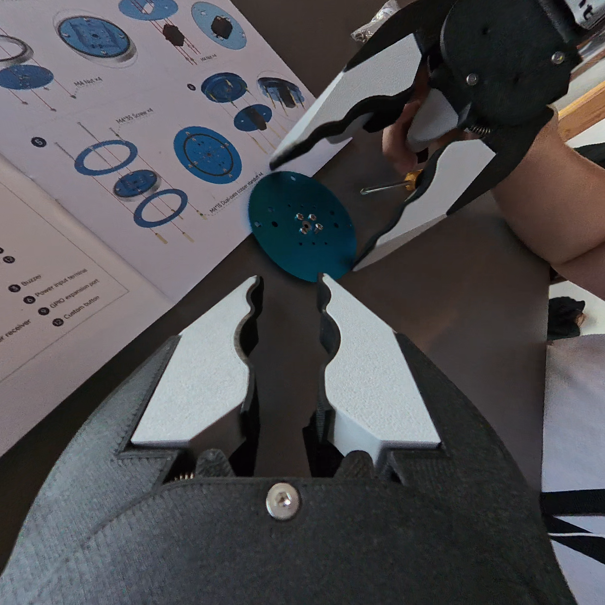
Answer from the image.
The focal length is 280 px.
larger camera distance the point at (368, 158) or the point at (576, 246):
the point at (576, 246)
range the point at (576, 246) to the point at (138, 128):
17.2 inches
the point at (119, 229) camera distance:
5.0 inches
